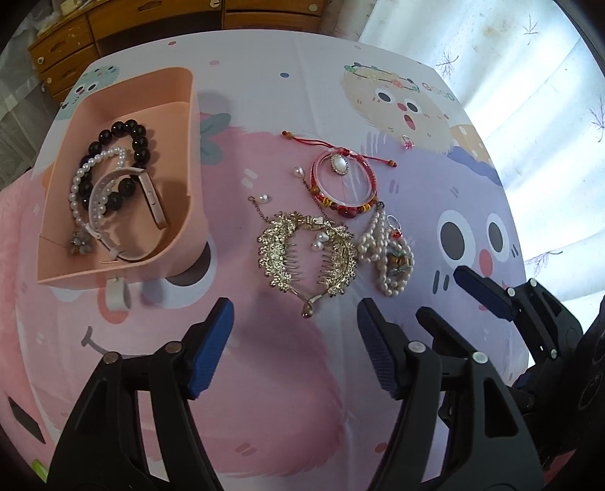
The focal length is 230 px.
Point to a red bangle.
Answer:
(344,181)

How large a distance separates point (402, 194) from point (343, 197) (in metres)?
0.064

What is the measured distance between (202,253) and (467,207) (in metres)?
0.284

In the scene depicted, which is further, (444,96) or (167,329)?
(444,96)

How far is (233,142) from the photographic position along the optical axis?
185 millimetres

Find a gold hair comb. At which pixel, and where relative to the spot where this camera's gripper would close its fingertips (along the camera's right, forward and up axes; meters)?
(308, 251), offset (0.009, 0.039, 0.024)

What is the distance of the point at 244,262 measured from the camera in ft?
0.523

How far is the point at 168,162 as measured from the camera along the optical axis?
0.166m

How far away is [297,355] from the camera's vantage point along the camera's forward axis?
0.148 meters

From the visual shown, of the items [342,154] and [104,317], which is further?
[342,154]

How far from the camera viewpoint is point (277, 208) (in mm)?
175

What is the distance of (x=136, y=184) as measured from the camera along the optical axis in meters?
0.155

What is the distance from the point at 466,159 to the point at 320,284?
0.276 meters

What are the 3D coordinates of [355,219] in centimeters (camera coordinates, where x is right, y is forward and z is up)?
(4.7, 18.5, 1.4)

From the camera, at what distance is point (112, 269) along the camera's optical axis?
98mm

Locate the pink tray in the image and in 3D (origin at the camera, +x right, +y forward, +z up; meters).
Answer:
(191, 159), at (-0.066, 0.129, 0.048)

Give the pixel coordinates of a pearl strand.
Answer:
(75, 189)

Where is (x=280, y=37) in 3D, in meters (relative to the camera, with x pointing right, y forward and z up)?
(-0.024, 0.253, 0.300)

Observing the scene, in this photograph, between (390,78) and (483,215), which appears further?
(390,78)

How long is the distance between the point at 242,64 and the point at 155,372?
0.301 meters

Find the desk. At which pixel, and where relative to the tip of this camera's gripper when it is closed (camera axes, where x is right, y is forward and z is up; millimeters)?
(287,76), offset (-10, 93, 221)

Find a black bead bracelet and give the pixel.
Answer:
[131,130]

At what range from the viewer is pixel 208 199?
16.7cm
